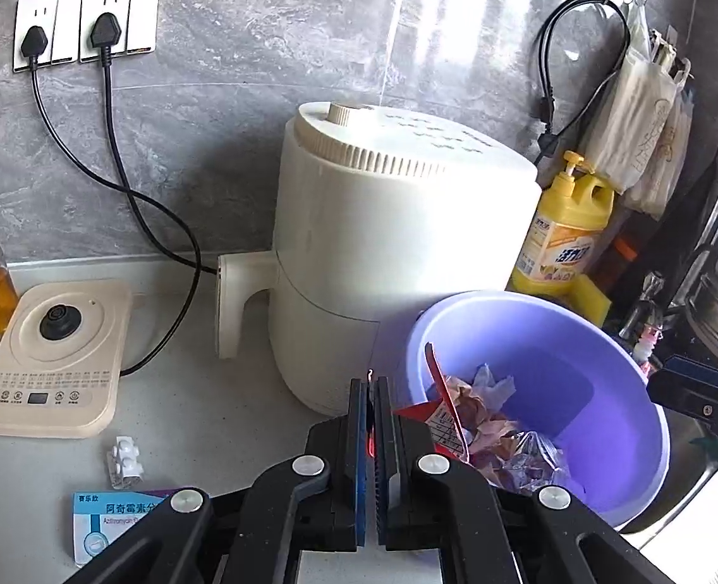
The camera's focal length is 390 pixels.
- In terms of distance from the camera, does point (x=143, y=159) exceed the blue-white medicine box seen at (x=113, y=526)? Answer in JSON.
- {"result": true}
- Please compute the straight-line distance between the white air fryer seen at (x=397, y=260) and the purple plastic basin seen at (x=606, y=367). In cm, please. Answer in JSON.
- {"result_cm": 19.1}
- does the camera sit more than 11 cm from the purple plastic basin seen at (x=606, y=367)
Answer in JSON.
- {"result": true}
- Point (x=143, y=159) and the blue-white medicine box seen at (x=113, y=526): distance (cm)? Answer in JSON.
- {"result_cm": 37.0}
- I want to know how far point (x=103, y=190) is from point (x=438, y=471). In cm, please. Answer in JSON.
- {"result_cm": 46.6}
